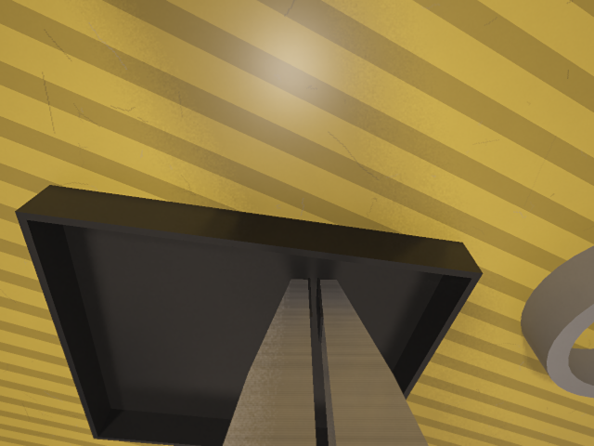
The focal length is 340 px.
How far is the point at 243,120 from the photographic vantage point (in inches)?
5.06

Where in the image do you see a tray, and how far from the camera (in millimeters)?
(215, 306), 179 millimeters

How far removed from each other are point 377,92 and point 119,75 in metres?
0.09

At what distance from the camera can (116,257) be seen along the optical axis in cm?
16.2

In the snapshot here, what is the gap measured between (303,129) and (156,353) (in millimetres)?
157

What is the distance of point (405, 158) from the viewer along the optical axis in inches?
5.36

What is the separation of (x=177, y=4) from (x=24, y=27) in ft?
0.17

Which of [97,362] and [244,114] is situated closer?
[244,114]

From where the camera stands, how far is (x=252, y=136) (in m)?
0.13

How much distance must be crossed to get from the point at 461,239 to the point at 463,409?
150mm

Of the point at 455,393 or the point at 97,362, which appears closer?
the point at 97,362

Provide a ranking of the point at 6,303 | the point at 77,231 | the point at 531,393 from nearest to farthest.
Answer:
1. the point at 77,231
2. the point at 6,303
3. the point at 531,393

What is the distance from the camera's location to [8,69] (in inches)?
4.71

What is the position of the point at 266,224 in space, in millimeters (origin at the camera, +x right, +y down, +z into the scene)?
(-13, 1, 145)

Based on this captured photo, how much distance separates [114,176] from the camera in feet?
0.47

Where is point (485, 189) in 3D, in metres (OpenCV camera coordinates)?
(0.078, -0.014, 0.143)

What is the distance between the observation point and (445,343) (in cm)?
19.9

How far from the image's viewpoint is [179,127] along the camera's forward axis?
0.13 meters
